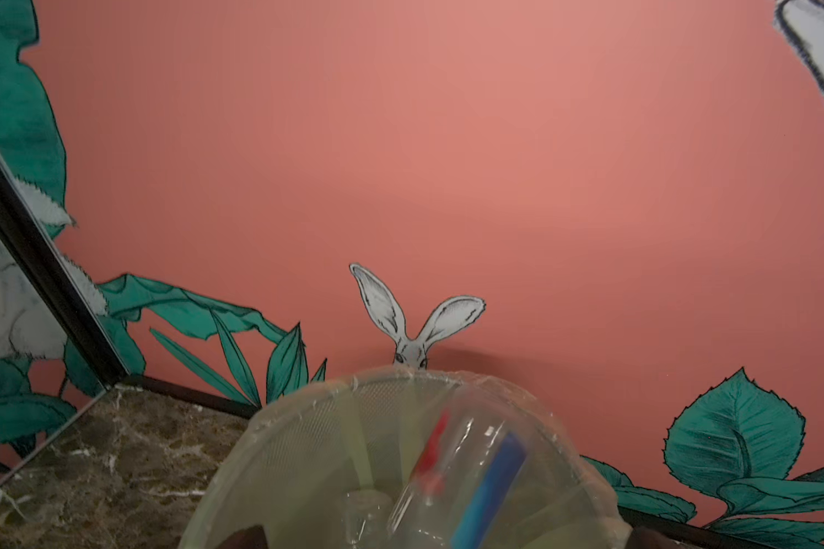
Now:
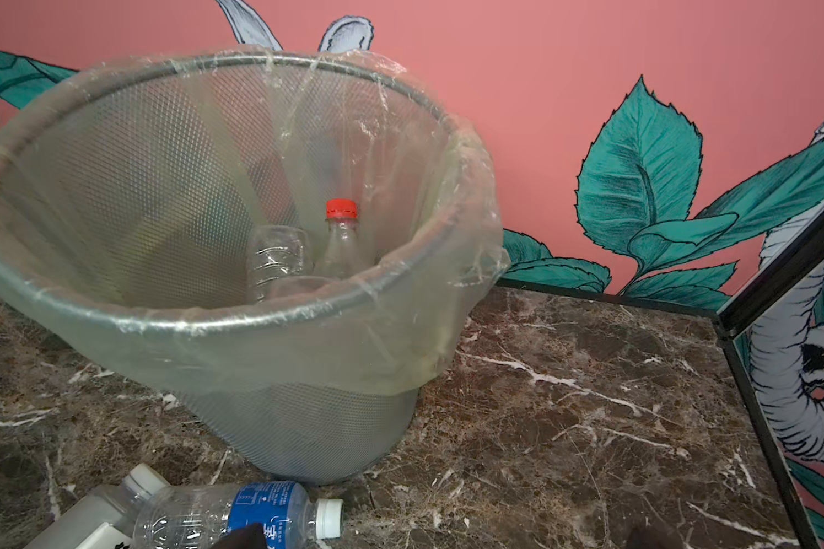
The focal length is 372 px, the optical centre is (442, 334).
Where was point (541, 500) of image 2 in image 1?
out of view
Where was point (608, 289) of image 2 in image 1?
[692, 521]
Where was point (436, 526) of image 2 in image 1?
out of view
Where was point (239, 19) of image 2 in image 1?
[367, 285]
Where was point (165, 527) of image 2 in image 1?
out of view
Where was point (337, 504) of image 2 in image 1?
out of view
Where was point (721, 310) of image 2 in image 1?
out of view
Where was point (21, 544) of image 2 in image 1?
out of view
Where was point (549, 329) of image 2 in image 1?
out of view
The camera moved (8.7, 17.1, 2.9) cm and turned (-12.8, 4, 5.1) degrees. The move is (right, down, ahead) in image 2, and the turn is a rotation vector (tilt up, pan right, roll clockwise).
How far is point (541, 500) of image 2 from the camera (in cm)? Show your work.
In image 1: out of view, so can't triangulate
Estimated depth: about 39.8 cm
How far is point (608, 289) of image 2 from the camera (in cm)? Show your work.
In image 1: (692, 521)
Lens distortion: small, but non-square pixels can throw off triangulation
Estimated depth: about 61.0 cm
